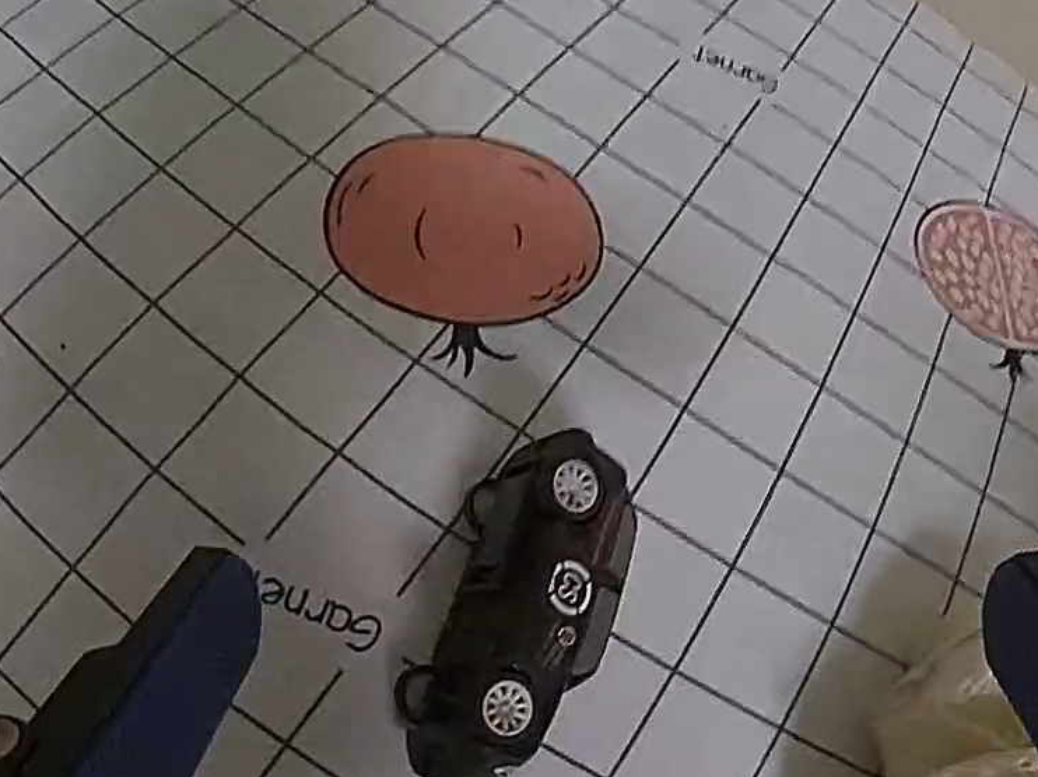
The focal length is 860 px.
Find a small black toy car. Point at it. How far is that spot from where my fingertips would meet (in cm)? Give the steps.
Where the fingertips would meet: pixel (613, 535), depth: about 13.1 cm
Small black toy car: pixel (553, 521), depth: about 15.5 cm
Ahead = object depth - fingertip depth = 15.5 - 13.1 = 2.4 cm
Right of the fingertips: about -1.1 cm
Down from the fingertips: about 0.4 cm
Distance = sqrt(ahead^2 + right^2 + down^2) = sqrt(2.4^2 + (-1.1)^2 + 0.4^2) = 2.7 cm
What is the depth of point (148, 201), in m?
0.195
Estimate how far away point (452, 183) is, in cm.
22.5
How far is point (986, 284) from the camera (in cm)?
26.6
